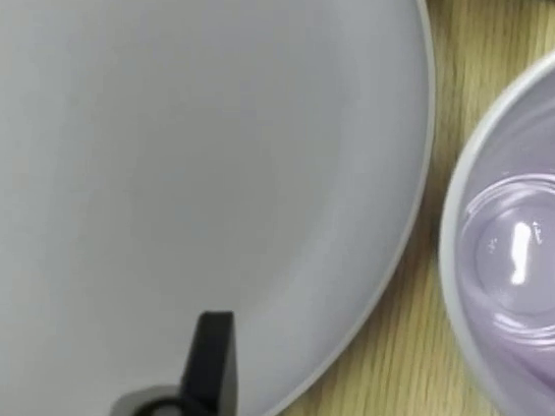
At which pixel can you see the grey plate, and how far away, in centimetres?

(x=44, y=151), 26.6 cm

